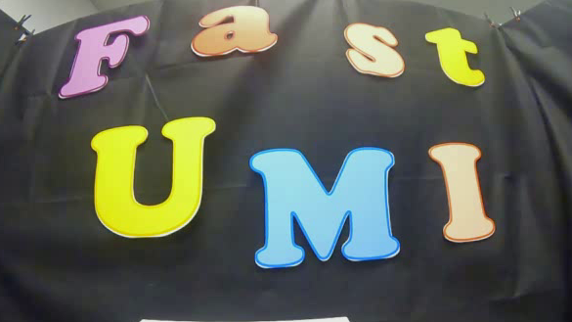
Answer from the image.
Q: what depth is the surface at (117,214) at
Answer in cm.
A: It's 65.0 centimetres away.
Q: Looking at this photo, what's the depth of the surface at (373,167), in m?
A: The surface at (373,167) sits about 0.757 metres away.
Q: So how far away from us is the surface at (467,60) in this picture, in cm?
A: Somewhere near 90.6 centimetres.
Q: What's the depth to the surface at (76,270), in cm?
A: Somewhere near 59.9 centimetres.
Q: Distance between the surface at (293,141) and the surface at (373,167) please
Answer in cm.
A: Looks like 20.5 centimetres.
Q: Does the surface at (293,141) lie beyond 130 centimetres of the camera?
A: no
